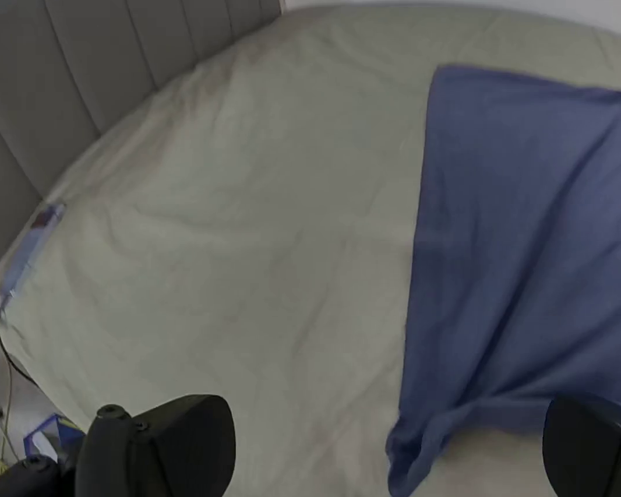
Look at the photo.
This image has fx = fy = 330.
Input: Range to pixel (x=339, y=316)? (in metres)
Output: Estimated at 0.209 metres.
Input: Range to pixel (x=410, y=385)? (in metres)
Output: Estimated at 0.169 metres.
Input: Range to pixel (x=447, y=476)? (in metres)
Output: Estimated at 0.133 metres.
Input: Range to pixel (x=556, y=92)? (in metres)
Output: Estimated at 0.337 metres.
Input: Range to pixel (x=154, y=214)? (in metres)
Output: Estimated at 0.327 metres.
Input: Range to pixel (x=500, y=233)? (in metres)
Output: Estimated at 0.218 metres.
